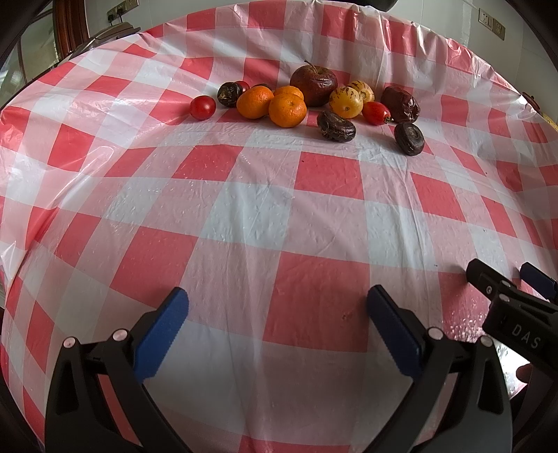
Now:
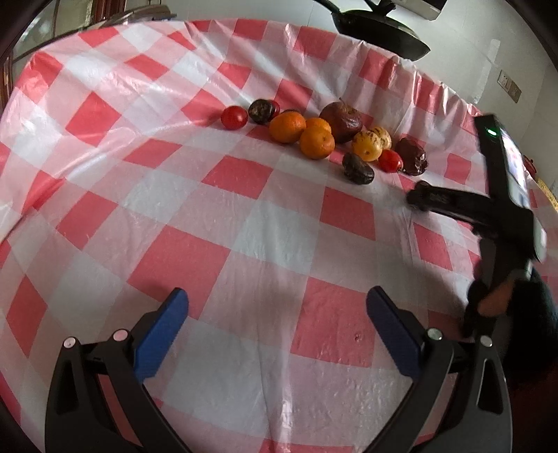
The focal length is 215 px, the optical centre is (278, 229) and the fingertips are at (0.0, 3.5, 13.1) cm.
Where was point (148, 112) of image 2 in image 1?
[119, 126]
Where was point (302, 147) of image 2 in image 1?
[272, 118]
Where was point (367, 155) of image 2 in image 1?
[347, 112]
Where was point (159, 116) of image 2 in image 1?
[131, 126]
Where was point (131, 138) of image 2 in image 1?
[110, 153]
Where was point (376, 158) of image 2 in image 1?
[358, 112]
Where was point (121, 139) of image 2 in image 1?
[100, 158]
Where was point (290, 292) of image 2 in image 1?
[261, 271]
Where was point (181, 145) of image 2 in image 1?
[155, 148]
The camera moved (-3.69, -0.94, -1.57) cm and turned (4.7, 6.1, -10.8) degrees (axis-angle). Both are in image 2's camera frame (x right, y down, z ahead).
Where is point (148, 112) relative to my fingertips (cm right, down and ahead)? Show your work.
Match in image 1: (119, 126)
Lens distortion: too large to triangulate
Depth by eye ~ 20.4 cm
Right of the camera ~ -16.4 cm
Down from the camera ~ -14.7 cm
Offset = (right, down, depth) - fingertips = (-16.4, -14.7, 20.4) - (0.0, 3.5, 13.1) = (-16.4, -18.2, 7.3) cm
Between the fingers? no
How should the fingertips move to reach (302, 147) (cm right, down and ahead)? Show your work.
Match in image 1: (272, 118)
Lens distortion: small
Corrected for the turn = (272, 118) rotated by (-4.7, -6.1, 10.8) degrees = (268, 138)
Parallax in x = 268 - 302 = -34 px
Pixels from centre = 268 - 278 = -10 px
Depth = (focal length * move right - pixels from centre * move ahead) / parallax = (215 * (-3.69) - (-10) * (-1.57)) / (-34) = (-793.35 - 15.7) / (-34) = -809.05 / (-34) = 23.8 cm
Right of the camera ~ 2.8 cm
Down from the camera ~ -9.6 cm
Offset = (right, down, depth) - fingertips = (2.8, -9.6, 23.8) - (0.0, 3.5, 13.1) = (2.8, -13.1, 10.7) cm
Between the fingers? no
